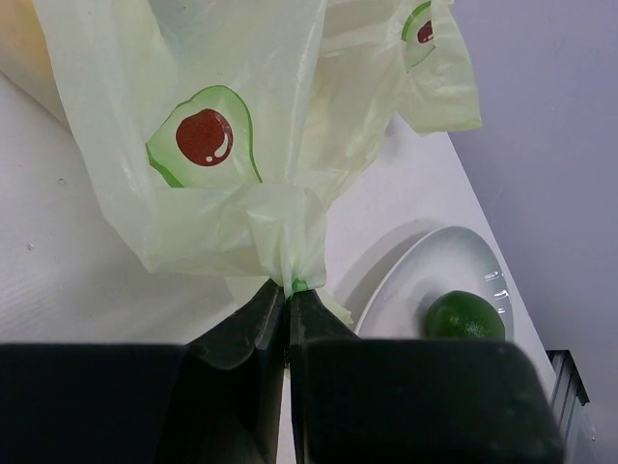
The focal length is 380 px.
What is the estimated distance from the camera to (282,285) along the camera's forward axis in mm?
123

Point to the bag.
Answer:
(242, 127)

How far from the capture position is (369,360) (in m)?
0.035

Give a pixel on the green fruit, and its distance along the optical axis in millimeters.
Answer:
[465,315], 330 millimeters

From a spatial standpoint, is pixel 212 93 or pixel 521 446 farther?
pixel 212 93

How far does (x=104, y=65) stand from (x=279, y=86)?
0.069 meters

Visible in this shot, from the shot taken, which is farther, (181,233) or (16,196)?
(16,196)

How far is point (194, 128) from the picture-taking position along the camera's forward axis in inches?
6.58

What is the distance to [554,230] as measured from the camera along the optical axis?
0.515 metres

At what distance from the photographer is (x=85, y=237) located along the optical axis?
0.670ft

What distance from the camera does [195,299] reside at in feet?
0.766

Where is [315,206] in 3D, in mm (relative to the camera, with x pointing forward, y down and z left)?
(137, -13, -5)

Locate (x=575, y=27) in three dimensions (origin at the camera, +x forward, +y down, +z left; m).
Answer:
(0.416, -0.243, -0.310)

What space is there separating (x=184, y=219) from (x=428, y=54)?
26.1 cm

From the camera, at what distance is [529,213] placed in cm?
52.4

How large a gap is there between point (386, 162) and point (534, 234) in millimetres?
274

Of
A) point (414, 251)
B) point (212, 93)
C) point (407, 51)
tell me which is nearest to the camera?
point (212, 93)

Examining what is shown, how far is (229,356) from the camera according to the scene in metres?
0.070

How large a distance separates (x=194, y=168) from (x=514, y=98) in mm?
477
